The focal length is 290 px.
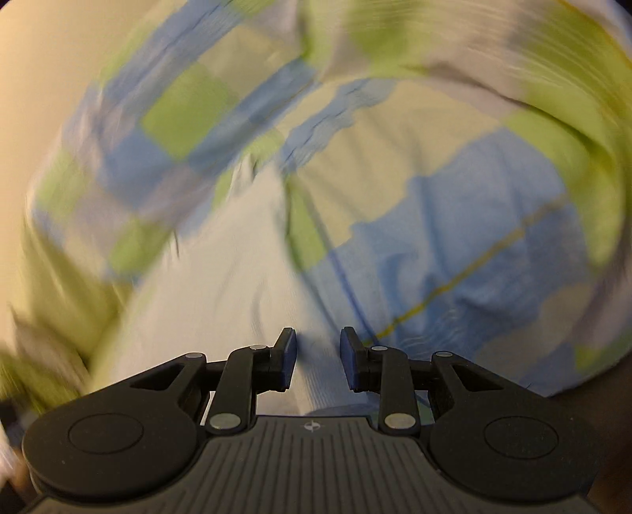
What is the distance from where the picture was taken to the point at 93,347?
2.701ft

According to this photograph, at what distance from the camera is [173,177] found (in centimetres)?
56.8

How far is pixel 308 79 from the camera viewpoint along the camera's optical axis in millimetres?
521

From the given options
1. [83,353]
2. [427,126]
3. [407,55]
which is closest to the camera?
[427,126]

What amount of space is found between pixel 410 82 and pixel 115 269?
75.7 centimetres

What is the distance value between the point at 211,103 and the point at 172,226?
0.962 ft

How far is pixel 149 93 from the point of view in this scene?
1.523 feet

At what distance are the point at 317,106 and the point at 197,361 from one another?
0.435m

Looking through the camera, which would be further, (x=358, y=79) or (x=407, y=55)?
(x=358, y=79)

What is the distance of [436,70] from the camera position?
213mm

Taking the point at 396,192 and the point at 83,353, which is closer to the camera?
the point at 396,192

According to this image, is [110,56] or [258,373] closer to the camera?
[258,373]

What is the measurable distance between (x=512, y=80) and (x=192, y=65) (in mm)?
582

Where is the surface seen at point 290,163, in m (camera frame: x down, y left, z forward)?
(-0.129, 0.030, 0.347)

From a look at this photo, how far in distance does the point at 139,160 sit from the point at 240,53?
1.020ft

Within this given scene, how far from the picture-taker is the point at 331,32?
353 mm

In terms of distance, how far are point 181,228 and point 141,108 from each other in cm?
28.6

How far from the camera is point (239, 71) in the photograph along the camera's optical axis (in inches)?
19.30

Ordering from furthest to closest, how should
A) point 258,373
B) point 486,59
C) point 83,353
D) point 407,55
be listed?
point 83,353, point 407,55, point 486,59, point 258,373

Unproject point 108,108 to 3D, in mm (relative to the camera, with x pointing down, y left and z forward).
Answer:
(-349, 451, 452)

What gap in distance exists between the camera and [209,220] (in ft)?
1.460

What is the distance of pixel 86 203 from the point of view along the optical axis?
0.527 m

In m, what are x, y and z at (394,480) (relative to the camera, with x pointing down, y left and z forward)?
(0.037, -0.014, 0.041)
